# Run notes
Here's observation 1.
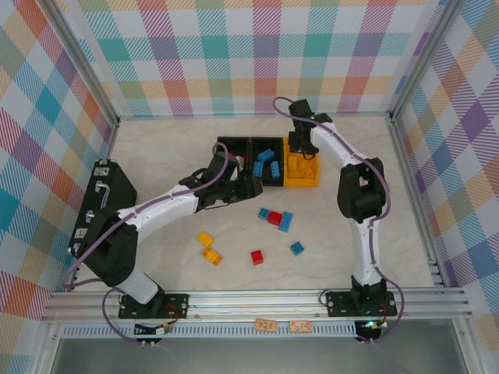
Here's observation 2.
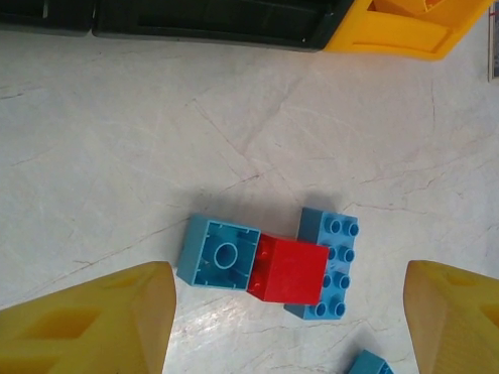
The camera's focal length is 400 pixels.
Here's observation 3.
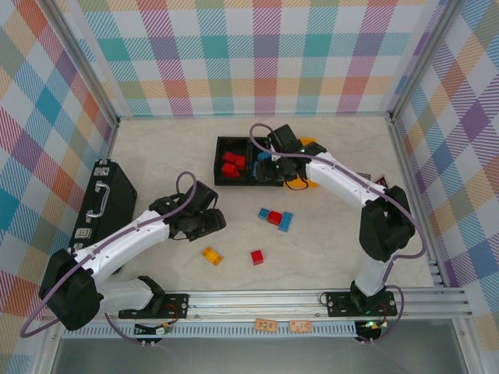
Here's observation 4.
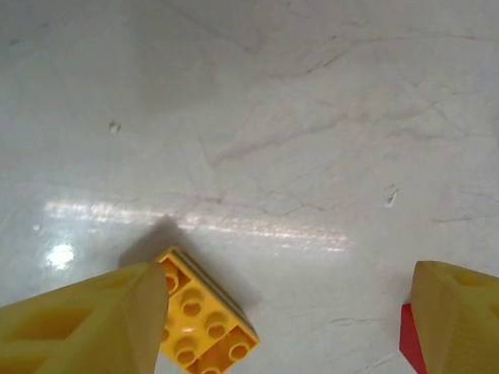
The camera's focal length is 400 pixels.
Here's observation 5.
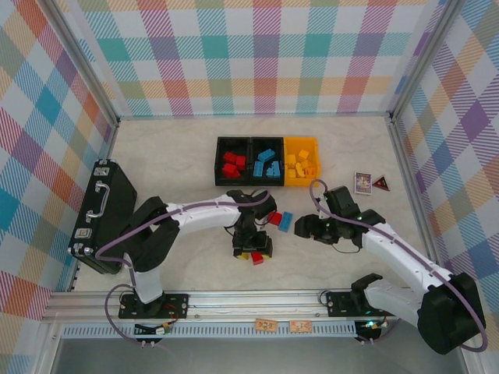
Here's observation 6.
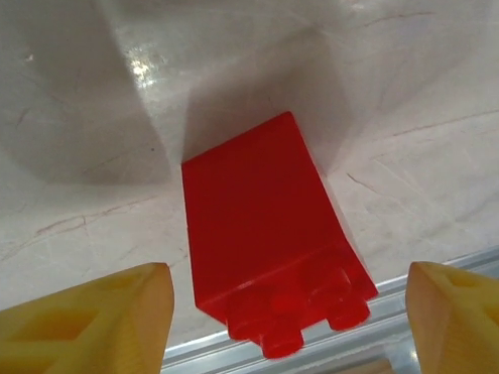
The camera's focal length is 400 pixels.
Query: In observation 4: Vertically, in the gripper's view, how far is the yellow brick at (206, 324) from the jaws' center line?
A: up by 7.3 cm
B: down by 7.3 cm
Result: B: down by 7.3 cm
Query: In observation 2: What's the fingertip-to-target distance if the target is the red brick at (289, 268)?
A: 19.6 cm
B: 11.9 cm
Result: B: 11.9 cm
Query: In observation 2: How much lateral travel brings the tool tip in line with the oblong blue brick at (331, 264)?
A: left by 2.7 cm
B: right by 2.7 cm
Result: B: right by 2.7 cm
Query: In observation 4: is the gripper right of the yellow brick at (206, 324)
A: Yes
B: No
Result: A: Yes
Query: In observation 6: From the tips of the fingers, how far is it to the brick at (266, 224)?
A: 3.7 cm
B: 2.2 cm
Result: B: 2.2 cm
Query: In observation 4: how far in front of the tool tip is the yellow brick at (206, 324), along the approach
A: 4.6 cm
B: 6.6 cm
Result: A: 4.6 cm
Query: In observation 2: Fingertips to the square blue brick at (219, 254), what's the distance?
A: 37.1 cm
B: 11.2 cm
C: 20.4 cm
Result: B: 11.2 cm
